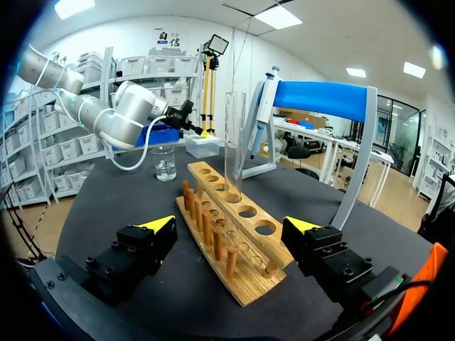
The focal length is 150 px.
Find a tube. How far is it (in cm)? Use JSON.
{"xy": [234, 99], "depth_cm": 13.1}
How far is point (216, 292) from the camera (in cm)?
13.4
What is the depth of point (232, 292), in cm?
12.7
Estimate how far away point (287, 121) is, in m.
2.12
